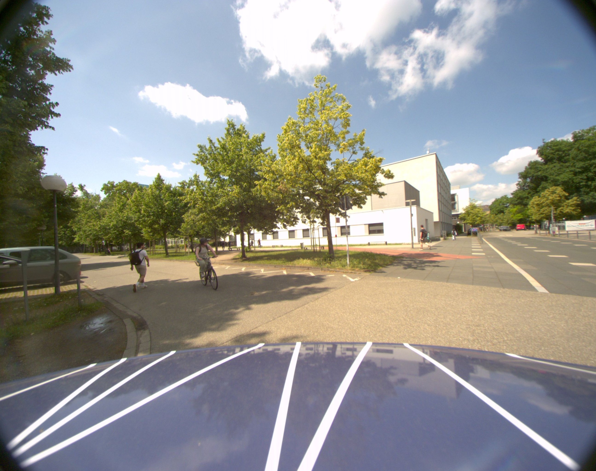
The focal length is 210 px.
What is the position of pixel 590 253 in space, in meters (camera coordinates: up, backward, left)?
(-0.84, -11.49, -15.98)

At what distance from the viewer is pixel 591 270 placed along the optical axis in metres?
7.24

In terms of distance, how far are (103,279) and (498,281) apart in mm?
17512

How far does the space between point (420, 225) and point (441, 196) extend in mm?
22990

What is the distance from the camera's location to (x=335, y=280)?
7297 mm

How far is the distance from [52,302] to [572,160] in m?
73.5

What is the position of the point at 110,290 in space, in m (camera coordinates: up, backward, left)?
(-2.12, -8.46, 7.62)

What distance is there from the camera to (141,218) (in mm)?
20782

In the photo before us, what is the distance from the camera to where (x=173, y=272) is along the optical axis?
12324 millimetres

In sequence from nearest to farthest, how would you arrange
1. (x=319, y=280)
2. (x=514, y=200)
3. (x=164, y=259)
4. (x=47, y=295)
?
(x=319, y=280) < (x=47, y=295) < (x=164, y=259) < (x=514, y=200)

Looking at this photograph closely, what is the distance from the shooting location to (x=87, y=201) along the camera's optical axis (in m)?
41.1

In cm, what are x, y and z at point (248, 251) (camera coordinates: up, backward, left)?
(-150, -2329, 567)

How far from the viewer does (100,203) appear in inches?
1669

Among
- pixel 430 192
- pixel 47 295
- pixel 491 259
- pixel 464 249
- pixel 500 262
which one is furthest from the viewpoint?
pixel 430 192

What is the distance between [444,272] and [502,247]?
1320 centimetres

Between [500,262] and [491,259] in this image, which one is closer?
[500,262]

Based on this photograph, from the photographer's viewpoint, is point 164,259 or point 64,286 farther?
point 164,259

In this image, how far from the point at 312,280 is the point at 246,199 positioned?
6.99m

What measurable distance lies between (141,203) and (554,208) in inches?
2132

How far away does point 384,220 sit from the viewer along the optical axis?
88.1ft

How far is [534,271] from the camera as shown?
741 cm

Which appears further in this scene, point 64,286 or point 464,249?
point 464,249

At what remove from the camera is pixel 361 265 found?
9637 millimetres
